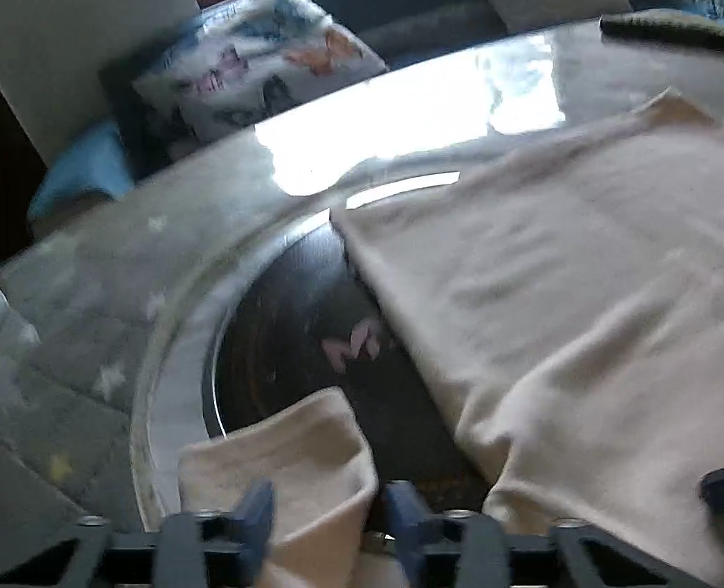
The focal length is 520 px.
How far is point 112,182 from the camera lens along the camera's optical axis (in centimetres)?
114.3

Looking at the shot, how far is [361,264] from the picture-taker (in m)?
0.271

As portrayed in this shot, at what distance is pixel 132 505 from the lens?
201 millimetres

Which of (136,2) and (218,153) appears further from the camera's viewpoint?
(136,2)

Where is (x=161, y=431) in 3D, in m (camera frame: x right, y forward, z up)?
(-0.099, 0.234, -0.066)

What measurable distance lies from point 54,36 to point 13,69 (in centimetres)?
19.4

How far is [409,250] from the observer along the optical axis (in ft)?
0.914

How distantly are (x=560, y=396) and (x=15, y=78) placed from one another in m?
2.011

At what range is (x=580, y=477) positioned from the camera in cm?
15.7

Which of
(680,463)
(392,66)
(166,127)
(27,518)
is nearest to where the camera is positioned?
(680,463)

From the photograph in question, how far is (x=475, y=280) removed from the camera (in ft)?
0.817

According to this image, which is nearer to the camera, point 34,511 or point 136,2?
point 34,511

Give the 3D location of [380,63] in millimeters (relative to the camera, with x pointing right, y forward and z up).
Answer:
(64, 1497, 720)

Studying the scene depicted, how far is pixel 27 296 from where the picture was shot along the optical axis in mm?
394

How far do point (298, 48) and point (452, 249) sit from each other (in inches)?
53.08

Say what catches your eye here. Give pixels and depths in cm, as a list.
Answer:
- shared cream garment [604,269]: 23.1 cm

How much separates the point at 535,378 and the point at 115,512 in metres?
0.193

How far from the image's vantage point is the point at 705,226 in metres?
0.229
